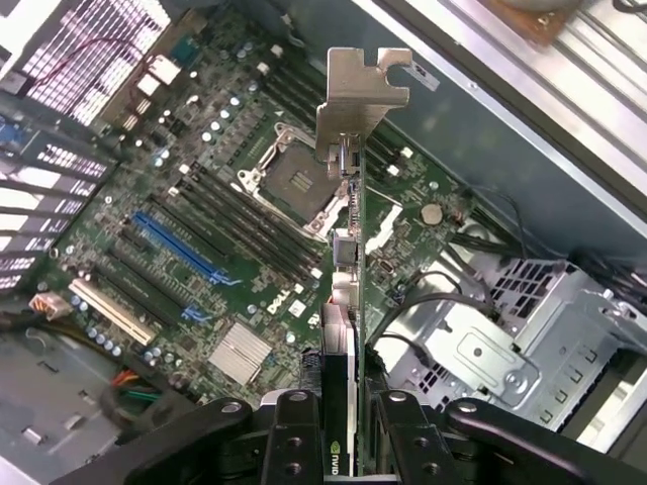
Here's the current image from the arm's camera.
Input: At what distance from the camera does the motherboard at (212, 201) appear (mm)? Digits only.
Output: 363
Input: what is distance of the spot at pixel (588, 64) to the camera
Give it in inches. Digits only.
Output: 15.9
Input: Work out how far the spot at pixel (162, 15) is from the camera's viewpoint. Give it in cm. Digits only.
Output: 31.8
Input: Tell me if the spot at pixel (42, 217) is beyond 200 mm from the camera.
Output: yes
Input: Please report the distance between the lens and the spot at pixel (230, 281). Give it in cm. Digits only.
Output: 36.3
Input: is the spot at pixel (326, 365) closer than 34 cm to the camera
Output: yes
